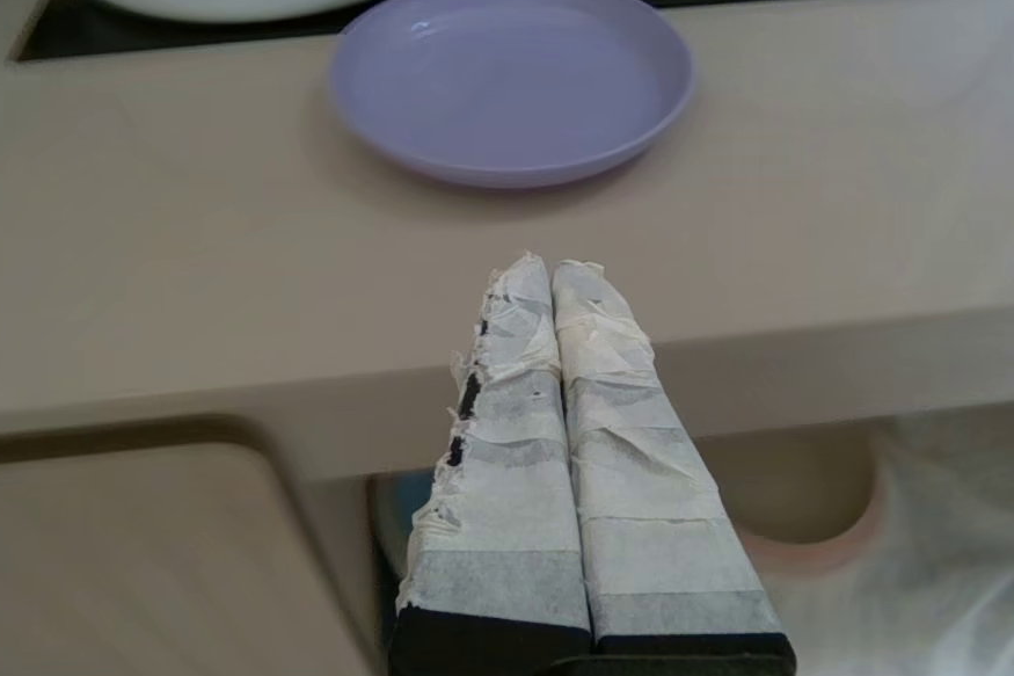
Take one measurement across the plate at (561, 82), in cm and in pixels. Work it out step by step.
Real size ≈ 19.8 cm
Endpoints: (328, 82), (695, 82)
Size in pixels = 695 - 328 = 367 px
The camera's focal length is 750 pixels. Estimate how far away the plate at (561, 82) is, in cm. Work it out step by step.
Distance from the camera = focal length × real size / size in pixels = 750 × 19.8 / 367 = 40.5 cm
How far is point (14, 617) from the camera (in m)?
0.442
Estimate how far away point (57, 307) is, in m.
0.340
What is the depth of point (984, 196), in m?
0.371
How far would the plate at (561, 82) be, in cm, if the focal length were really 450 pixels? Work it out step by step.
Distance from the camera = focal length × real size / size in pixels = 450 × 19.8 / 367 = 24.3 cm
